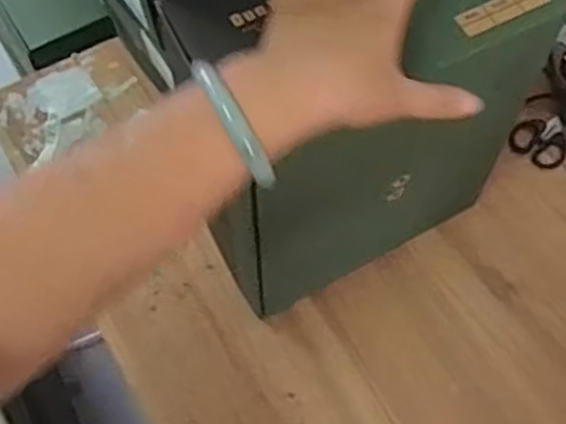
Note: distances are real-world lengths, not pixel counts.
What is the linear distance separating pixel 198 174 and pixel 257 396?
38.1 cm

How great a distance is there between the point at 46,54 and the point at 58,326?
700 mm

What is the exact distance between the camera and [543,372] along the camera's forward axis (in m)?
0.70

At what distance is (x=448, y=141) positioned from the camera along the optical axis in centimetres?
58.3

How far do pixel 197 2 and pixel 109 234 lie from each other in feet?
0.68

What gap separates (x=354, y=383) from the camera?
2.324 ft

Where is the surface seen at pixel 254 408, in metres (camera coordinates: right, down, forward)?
(-0.022, 0.172, 0.707)

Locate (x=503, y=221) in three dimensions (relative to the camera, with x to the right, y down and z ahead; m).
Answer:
(0.230, 0.010, 0.771)

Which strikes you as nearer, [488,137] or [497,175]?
[488,137]

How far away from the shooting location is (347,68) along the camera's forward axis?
399 millimetres

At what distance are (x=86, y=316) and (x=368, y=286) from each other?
411mm

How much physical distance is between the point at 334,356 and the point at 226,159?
379 millimetres

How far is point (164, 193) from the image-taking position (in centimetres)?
37.3

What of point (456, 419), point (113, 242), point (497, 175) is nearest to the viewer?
point (113, 242)

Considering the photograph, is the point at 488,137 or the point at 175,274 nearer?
the point at 488,137

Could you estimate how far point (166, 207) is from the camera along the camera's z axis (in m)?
0.38

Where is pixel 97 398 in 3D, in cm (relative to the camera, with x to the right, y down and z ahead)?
(-32.5, 32.9, 146.5)

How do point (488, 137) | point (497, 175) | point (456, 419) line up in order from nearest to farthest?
point (488, 137), point (456, 419), point (497, 175)

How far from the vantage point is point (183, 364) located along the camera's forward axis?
73.3 cm

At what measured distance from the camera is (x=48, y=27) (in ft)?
3.89

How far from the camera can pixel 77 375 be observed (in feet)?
4.74

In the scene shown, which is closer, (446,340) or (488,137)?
(488,137)

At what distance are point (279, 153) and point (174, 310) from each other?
402 millimetres
